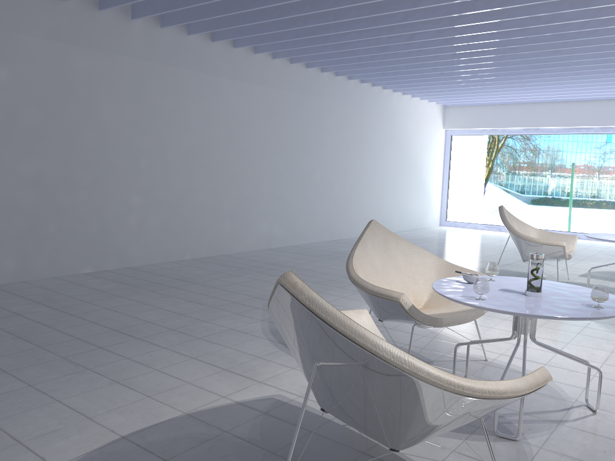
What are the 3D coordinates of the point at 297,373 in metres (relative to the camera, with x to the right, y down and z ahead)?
(-0.05, 0.74, 2.84)

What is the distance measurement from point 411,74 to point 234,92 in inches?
106

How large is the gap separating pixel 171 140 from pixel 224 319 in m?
2.77

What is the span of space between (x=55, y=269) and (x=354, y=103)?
526 centimetres

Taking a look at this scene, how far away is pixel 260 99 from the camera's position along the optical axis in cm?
691

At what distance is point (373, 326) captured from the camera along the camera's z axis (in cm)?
228

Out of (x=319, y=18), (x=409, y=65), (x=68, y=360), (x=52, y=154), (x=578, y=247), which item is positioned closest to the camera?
(x=68, y=360)

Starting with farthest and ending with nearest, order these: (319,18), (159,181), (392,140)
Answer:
(392,140), (159,181), (319,18)

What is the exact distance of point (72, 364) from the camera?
9.37 ft

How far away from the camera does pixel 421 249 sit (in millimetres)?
3468

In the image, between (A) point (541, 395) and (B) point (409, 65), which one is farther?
(B) point (409, 65)

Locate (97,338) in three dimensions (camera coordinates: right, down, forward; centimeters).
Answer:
(-126, 65, 328)

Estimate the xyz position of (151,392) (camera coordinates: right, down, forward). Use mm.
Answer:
(-718, 748, 2534)

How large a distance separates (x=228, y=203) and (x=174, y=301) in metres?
2.53

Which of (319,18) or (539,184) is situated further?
(539,184)

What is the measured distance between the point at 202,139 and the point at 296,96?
5.90 feet

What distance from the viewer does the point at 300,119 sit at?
757 centimetres

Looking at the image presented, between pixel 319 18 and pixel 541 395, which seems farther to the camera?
pixel 319 18

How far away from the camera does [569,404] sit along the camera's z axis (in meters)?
2.58

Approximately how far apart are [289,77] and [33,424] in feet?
19.4

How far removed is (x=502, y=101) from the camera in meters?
10.4

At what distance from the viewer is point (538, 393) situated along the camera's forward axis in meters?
2.70

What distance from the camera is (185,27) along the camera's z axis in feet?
19.3
